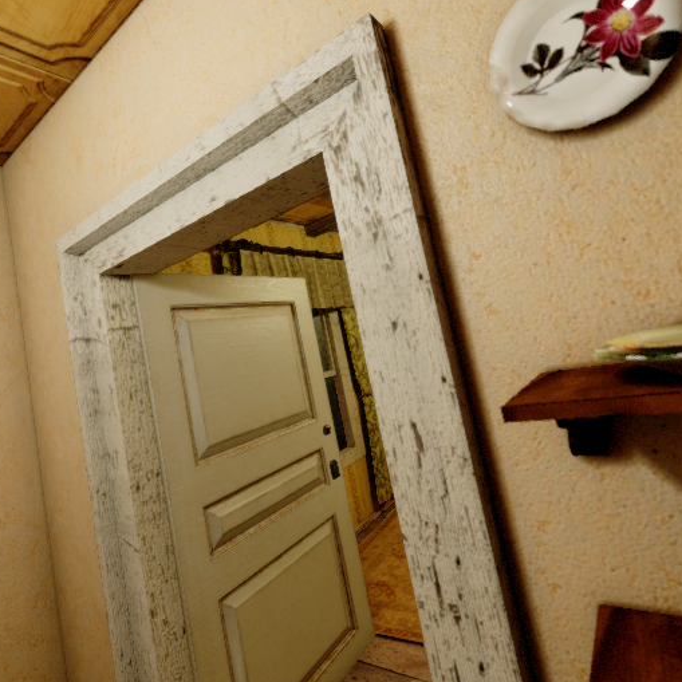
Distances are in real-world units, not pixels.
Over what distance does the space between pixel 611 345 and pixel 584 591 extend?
0.48 metres

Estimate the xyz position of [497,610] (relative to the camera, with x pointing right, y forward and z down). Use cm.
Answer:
(28, 82, 47)

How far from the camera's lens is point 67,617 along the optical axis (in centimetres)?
200

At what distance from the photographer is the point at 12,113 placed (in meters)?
1.72

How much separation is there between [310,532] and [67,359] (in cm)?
144

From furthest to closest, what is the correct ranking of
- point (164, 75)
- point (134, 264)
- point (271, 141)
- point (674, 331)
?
point (134, 264)
point (164, 75)
point (271, 141)
point (674, 331)

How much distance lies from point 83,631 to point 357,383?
2.94 m

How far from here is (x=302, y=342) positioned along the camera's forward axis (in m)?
2.49

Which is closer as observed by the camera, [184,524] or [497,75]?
[497,75]

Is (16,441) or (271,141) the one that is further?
(16,441)

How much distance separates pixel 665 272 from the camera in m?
0.67

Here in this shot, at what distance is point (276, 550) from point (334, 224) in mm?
2829

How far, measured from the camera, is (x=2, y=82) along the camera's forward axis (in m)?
1.54

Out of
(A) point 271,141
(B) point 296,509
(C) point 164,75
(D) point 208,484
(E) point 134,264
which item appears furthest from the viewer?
(B) point 296,509

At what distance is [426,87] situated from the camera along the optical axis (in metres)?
0.84

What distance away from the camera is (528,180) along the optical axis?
0.76 metres

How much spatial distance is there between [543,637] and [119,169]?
5.79 feet

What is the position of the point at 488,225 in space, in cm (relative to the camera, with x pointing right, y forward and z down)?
(28, 81, -22)

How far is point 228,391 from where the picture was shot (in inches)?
78.3

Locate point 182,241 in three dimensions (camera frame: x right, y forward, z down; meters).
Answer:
(-0.55, 1.43, -0.34)

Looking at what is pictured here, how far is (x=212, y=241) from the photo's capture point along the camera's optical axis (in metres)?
1.50

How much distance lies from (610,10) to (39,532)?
2704mm

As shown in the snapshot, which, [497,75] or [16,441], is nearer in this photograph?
[497,75]
